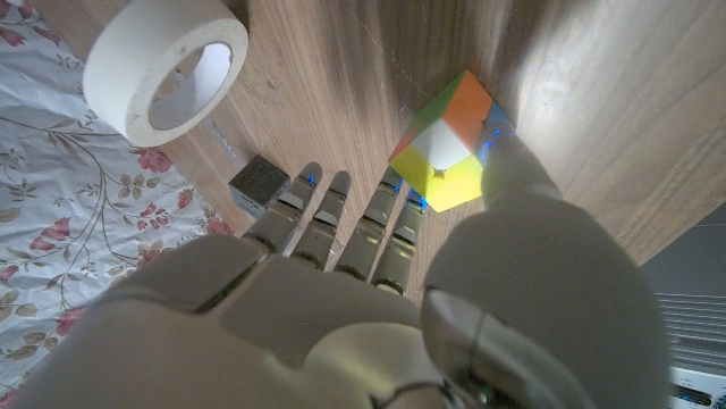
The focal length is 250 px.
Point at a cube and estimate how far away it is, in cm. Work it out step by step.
Pixel: (452, 143)
Endpoints: (414, 189), (498, 105)
Span in the image = √((498 − 414)² + (189 − 105)²) = 119 px
Actual span ≈ 6.5 cm
Distance = focal length × actual span ÷ span in the image = 250 × 6.5 ÷ 119 = 13.7 cm
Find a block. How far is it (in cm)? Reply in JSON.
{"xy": [260, 181], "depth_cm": 32.5}
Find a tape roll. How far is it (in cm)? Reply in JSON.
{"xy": [167, 66], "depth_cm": 14.9}
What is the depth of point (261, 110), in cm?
26.7
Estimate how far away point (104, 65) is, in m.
0.14
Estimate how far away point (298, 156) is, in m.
0.29
